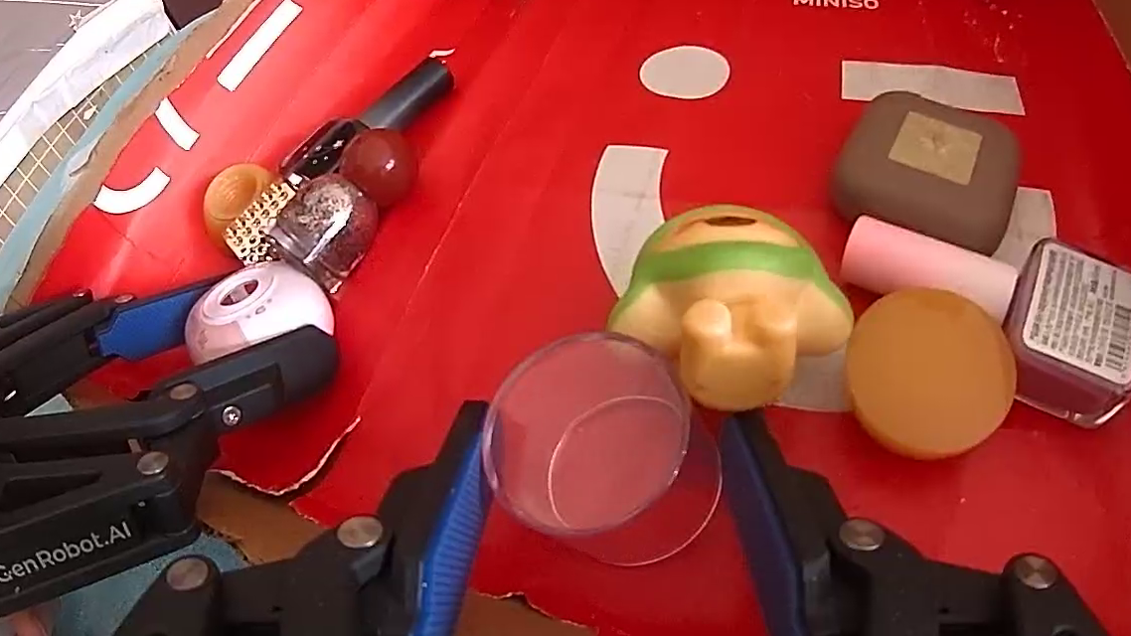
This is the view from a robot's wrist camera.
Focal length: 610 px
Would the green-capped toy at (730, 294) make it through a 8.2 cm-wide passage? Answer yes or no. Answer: yes
